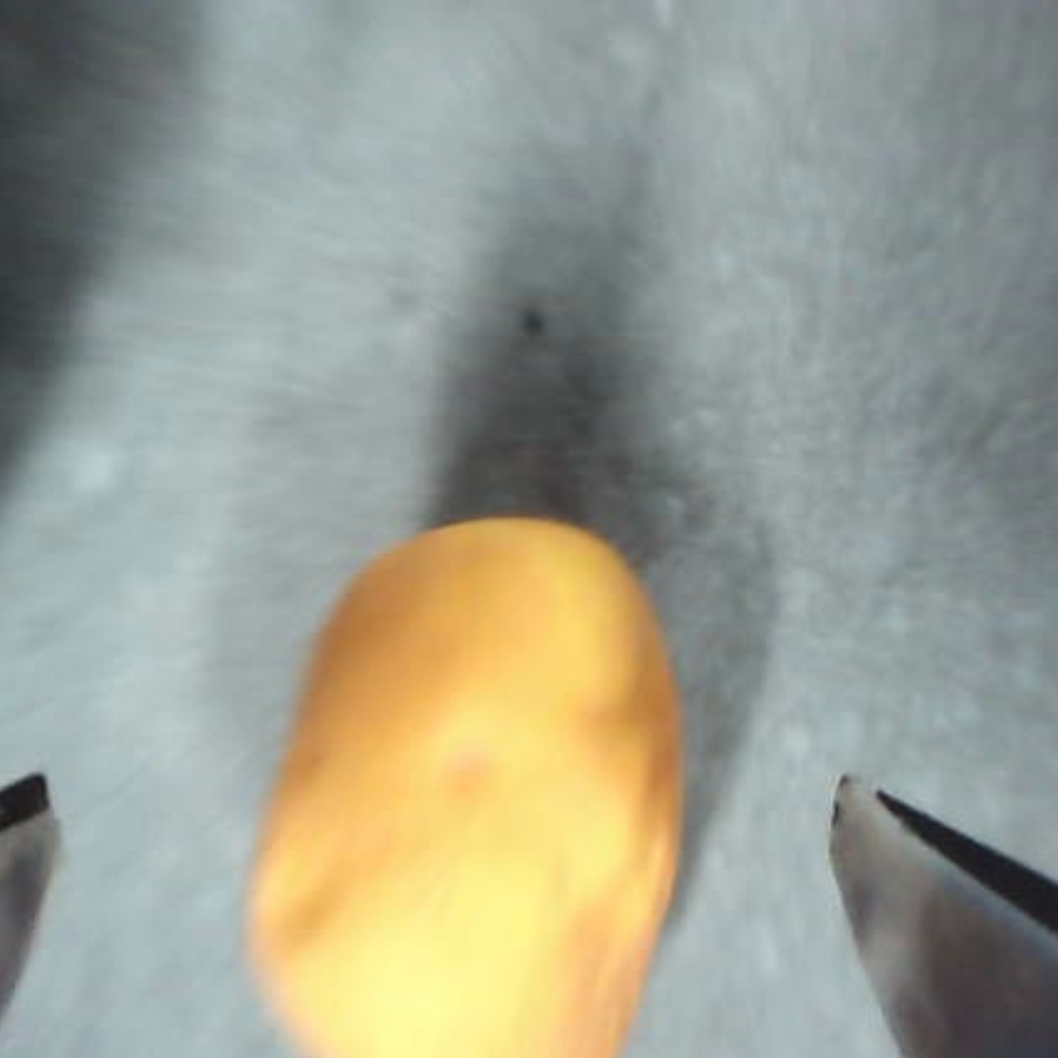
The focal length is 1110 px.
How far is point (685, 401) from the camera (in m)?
0.192
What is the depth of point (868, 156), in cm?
18.5
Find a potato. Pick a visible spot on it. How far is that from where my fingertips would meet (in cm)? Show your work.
Where the fingertips would meet: pixel (448, 804), depth ≈ 13.4 cm
Potato: pixel (465, 871), depth ≈ 14.5 cm
Ahead = object depth − fingertip depth = 14.5 − 13.4 = 1.1 cm
Right of the fingertips ≈ 0.2 cm
Down from the fingertips ≈ 1.1 cm
Straight-line distance = √(ahead² + right² + down²) = √(1.1² + 0.2² + 1.1²) = 1.6 cm
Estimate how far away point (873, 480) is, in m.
0.187
